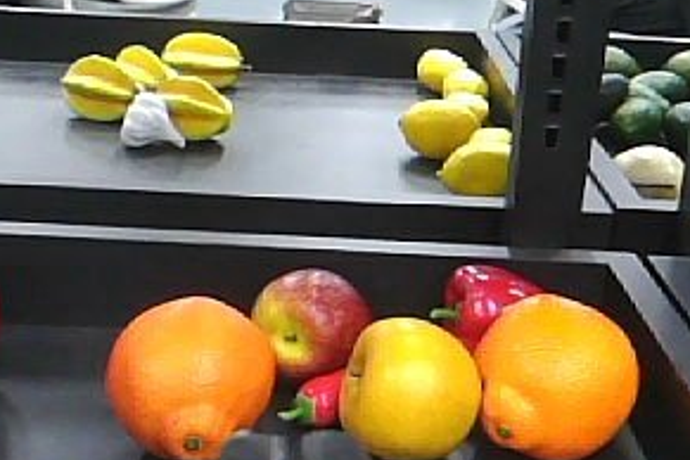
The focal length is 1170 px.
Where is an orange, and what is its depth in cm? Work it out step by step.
Location: (558, 361)
Opposite edges: (476, 350), (632, 407)
Apparent size = sqrt((632 - 476)^2 + (407 - 350)^2) = 166 px
Actual size ≈ 9.4 cm
Depth = focal length * actual size / apparent size = 1170 * 9.4 / 166 = 66.3 cm
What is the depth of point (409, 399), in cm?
66.0
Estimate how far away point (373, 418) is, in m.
0.666
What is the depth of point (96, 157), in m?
1.234
